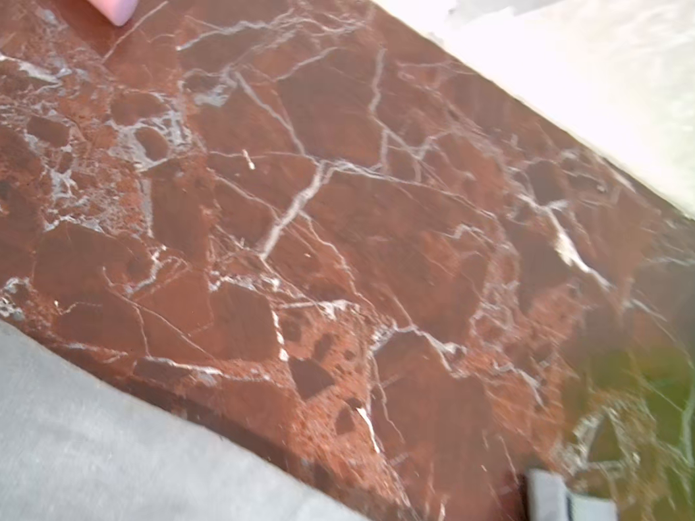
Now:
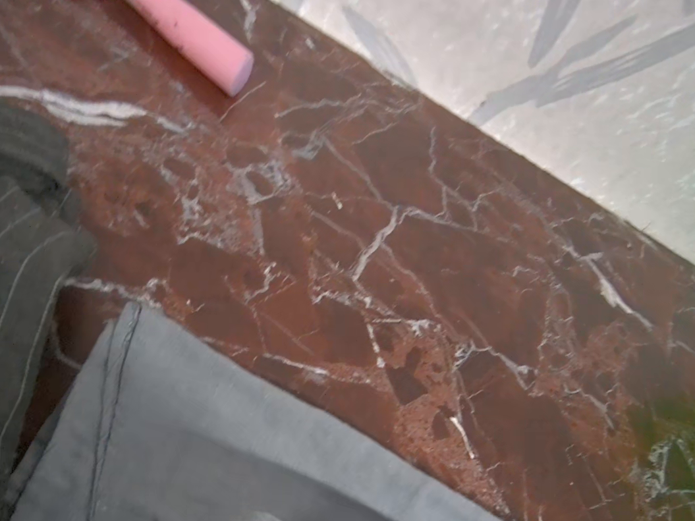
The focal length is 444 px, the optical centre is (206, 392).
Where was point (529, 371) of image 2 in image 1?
[456, 349]
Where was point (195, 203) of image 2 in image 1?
[67, 176]
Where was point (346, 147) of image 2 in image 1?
[267, 86]
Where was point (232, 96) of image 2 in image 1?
[121, 25]
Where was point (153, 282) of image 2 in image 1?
[13, 282]
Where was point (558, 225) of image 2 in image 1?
[520, 169]
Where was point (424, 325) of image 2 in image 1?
[340, 307]
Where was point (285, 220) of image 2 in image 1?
[182, 190]
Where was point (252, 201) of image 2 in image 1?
[141, 168]
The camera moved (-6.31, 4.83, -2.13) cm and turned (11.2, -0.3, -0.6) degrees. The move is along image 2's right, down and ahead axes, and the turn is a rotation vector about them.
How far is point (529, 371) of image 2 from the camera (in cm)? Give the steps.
In image 1: (456, 349)
Lens distortion: small
With the camera's turn undone = (456, 349) rotated by (-11.2, 0.3, 0.6) degrees = (459, 439)
Disparity in x = 459 - 529 = -70 px
Pixels from centre = 459 - 206 = 253 px
Depth = (focal length × move right - pixels from centre × move ahead) / disparity = (444 × (-6.31) - 253 × (-2.13)) / (-70) = (-2801.64 - (-538.89)) / (-70) = -2262.75 / (-70) = 32.3 cm
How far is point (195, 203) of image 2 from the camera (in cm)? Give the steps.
In image 1: (67, 176)
Lens distortion: small, but non-square pixels can throw off triangulation
Estimated depth ≈ 26.7 cm
